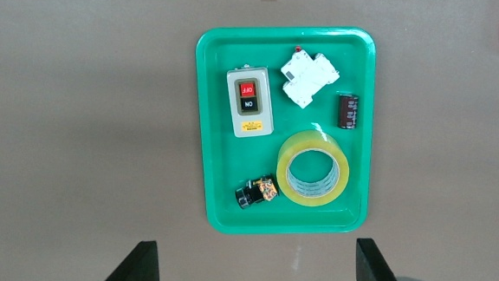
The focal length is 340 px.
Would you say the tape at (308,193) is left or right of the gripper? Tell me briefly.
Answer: The tape at (308,193)? right.
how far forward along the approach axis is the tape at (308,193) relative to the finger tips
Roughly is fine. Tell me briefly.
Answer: Approximately 14 inches.
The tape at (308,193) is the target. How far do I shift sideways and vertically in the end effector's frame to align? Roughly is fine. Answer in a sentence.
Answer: It's 2 inches to the right and 3 inches down.
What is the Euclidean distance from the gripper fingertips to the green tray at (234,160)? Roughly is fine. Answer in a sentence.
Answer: That's about 16 inches.
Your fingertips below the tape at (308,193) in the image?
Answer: Yes.
